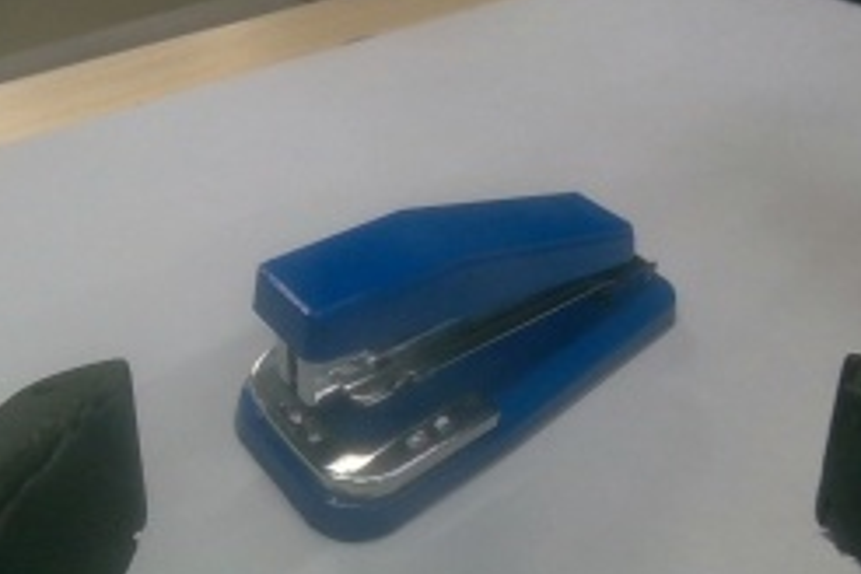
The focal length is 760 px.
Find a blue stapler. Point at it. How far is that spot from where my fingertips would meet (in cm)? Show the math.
Where the fingertips would meet: pixel (472, 387), depth ≈ 11.2 cm
Blue stapler: pixel (456, 313), depth ≈ 17.8 cm
Ahead = object depth - fingertip depth = 17.8 - 11.2 = 6.6 cm
Right of the fingertips ≈ 0.3 cm
Down from the fingertips ≈ -1.3 cm
Distance = sqrt(ahead^2 + right^2 + down^2) = sqrt(6.6^2 + 0.3^2 + (-1.3)^2) = 6.7 cm
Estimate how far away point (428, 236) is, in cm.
17.4
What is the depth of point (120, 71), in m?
0.40
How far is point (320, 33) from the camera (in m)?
0.44
